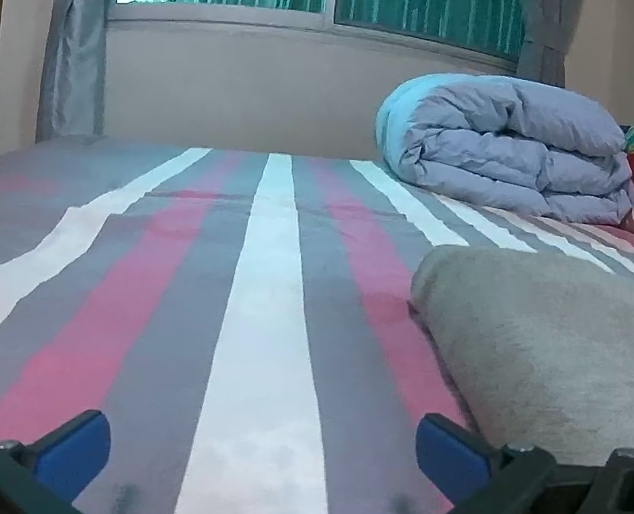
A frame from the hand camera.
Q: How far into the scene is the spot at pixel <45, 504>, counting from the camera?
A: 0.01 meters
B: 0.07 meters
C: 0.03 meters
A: B
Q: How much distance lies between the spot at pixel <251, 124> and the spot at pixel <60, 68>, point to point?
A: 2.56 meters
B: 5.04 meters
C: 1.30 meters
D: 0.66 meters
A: D
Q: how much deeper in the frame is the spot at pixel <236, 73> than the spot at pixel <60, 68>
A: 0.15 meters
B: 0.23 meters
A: B
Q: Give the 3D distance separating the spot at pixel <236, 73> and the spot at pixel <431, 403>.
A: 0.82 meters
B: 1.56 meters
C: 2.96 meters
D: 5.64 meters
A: B
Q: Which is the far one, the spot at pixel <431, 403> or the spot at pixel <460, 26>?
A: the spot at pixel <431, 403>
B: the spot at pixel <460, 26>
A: B
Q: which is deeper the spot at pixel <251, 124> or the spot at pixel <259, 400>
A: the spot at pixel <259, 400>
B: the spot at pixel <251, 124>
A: B
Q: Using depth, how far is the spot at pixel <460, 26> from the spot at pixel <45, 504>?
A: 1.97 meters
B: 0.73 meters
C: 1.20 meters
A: A
